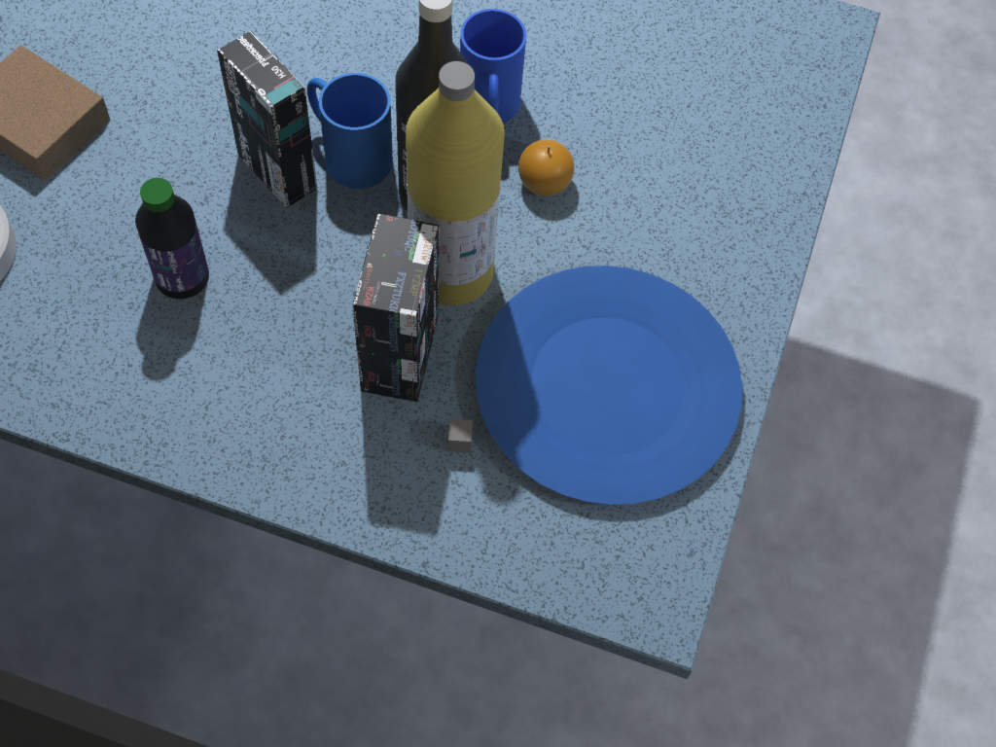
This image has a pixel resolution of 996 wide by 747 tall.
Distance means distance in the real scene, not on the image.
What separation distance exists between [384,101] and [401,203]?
11.0 cm

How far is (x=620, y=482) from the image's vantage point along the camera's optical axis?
1.33 meters

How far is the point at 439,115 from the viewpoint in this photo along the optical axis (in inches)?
47.17

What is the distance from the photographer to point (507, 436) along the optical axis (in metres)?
1.35

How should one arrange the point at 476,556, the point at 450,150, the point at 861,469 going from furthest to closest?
the point at 861,469, the point at 476,556, the point at 450,150

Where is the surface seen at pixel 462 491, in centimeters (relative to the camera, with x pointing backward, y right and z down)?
(-133.7, -3.4, 11.3)

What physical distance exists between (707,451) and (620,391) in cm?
10.7

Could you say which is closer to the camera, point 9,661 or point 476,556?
point 476,556

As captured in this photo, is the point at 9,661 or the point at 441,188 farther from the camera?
the point at 9,661

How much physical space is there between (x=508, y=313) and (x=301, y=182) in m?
0.26

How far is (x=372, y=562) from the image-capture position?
4.297 ft

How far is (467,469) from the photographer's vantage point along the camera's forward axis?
134.7 cm

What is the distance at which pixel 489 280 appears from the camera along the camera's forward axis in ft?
4.71

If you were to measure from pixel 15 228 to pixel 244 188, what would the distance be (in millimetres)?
240

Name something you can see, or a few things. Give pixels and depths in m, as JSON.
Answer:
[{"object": "box", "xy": [268, 118], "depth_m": 1.348}]

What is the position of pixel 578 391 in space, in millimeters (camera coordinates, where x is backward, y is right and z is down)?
(-1387, 80, 18)

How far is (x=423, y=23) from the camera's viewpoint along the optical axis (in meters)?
1.24

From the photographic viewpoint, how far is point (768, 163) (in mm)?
1530
